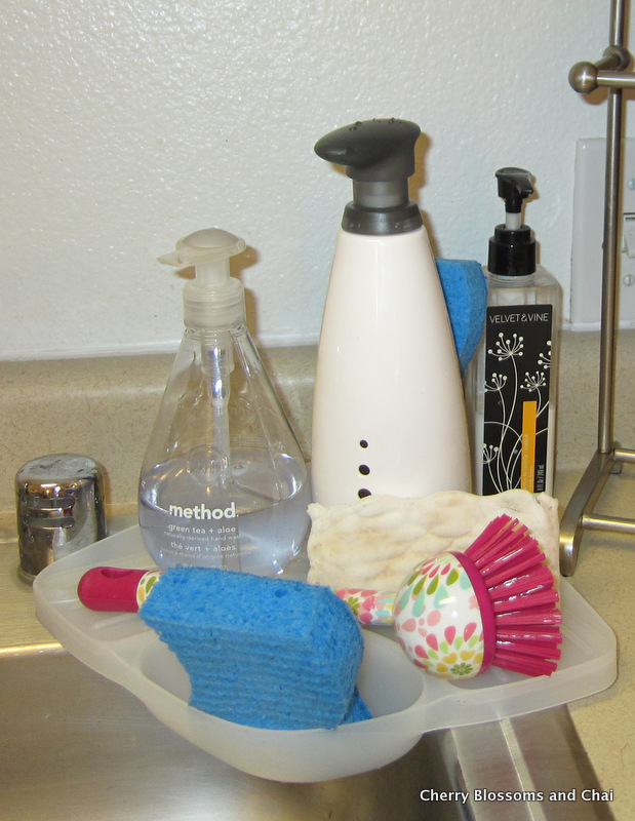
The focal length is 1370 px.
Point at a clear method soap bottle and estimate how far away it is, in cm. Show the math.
Location: (222, 437)
Opposite edges: (206, 231), (231, 567)
Apparent size = √((231 - 206)² + (567 - 231)²) = 337 px
Physical size ≈ 17.5 cm
Distance = focal length · physical size / apparent size = 1370 · 17.5 / 337 = 71.1 cm
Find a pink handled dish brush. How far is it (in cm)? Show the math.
Location: (431, 606)
Opposite edges: (78, 589), (558, 610)
Apparent size = √((558 - 78)² + (610 - 589)²) = 480 px
Physical size ≈ 21.4 cm
Distance = focal length · physical size / apparent size = 1370 · 21.4 / 480 = 61.1 cm
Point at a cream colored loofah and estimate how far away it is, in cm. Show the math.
Location: (414, 534)
Opposite edges: (308, 550), (556, 511)
Apparent size = √((556 - 308)² + (550 - 511)²) = 251 px
Physical size ≈ 12.2 cm
Distance = focal length · physical size / apparent size = 1370 · 12.2 / 251 = 66.6 cm
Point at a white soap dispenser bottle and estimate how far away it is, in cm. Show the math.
Location: (386, 338)
Opposite edges: (376, 119), (392, 495)
Apparent size = √((392 - 376)² + (495 - 119)²) = 376 px
Physical size ≈ 18.1 cm
Distance = focal length · physical size / apparent size = 1370 · 18.1 / 376 = 65.9 cm
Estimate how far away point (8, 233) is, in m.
0.790
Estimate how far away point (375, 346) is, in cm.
65.4
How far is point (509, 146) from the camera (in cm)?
78.5
